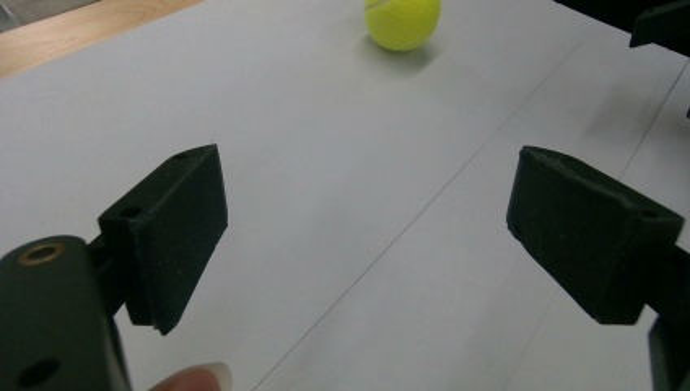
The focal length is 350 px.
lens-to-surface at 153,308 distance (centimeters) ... 7
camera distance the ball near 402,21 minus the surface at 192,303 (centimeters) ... 10
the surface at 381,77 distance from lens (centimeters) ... 31
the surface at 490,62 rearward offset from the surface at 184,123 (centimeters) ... 8
